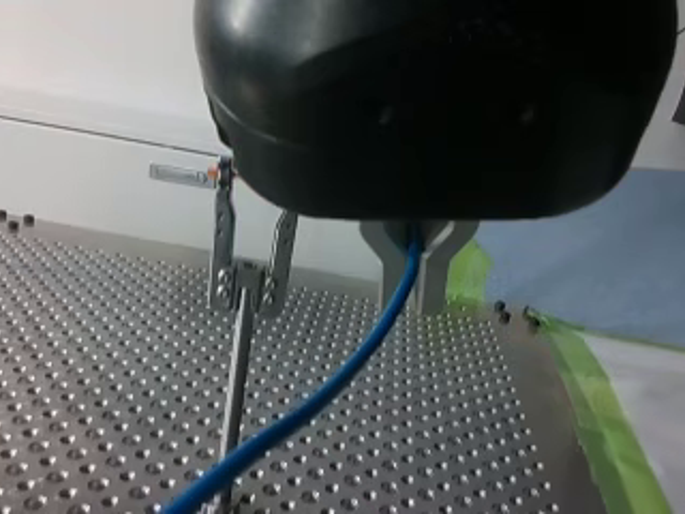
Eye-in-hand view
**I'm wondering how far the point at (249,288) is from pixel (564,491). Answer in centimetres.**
approximately 22.5 centimeters

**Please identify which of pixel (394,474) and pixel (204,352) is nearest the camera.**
pixel (394,474)

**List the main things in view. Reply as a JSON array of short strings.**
["rounded black object", "blue cable", "metal plate with a grid of holes", "thin metal post with a clamp-like top", "grey gripper-like fingers", "green tape", "small black pieces"]

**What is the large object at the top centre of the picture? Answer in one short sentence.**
It is a smooth, rounded black object, seen up close.

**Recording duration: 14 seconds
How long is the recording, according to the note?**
14 seconds

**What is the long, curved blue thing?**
A blue cable

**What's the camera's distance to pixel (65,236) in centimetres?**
approximately 66.2 centimeters

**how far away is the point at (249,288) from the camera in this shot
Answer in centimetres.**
approximately 27.3 centimeters

